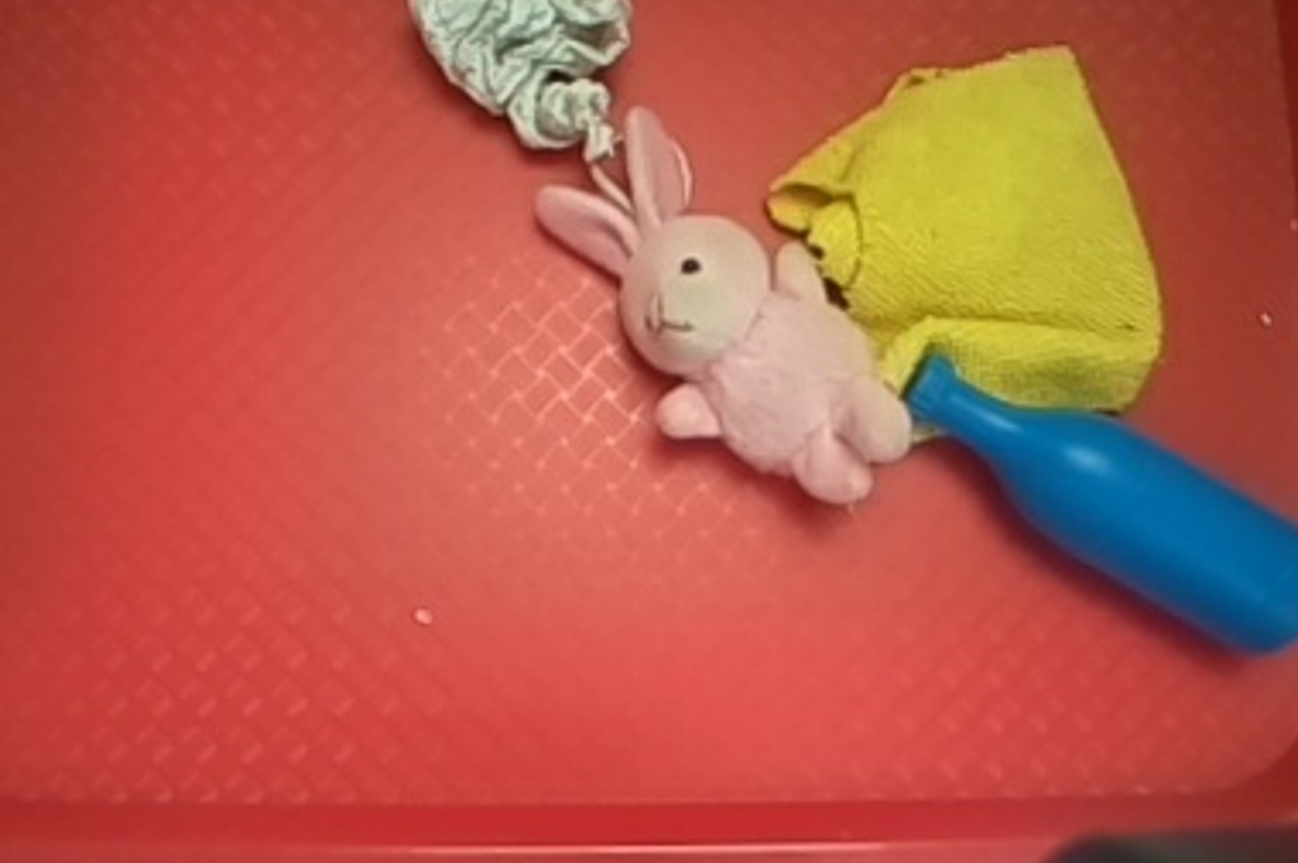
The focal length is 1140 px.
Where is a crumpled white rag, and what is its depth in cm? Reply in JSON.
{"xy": [515, 18], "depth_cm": 26.4}
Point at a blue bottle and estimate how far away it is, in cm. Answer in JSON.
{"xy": [1135, 505], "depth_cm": 26.4}
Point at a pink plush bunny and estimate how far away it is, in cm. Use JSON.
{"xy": [724, 323], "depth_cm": 25.4}
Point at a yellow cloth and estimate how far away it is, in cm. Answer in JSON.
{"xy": [1005, 231], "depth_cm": 26.9}
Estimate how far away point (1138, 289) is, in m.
0.283
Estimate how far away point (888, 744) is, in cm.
28.8
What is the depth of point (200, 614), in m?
0.285
